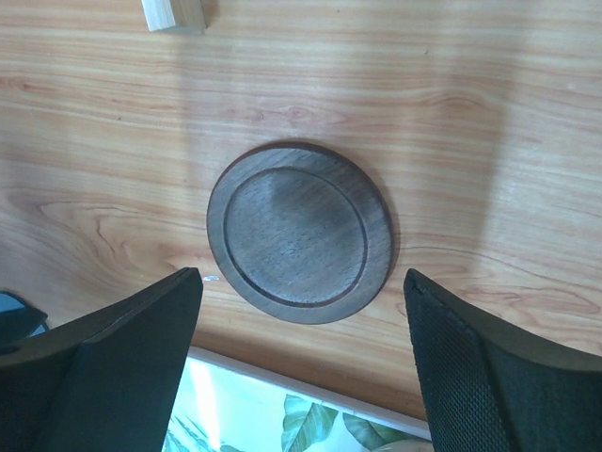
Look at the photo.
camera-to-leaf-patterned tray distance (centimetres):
23.9
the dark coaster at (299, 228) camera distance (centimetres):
18.6
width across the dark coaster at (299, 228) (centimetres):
9.0
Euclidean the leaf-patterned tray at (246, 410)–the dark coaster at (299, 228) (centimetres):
12.5
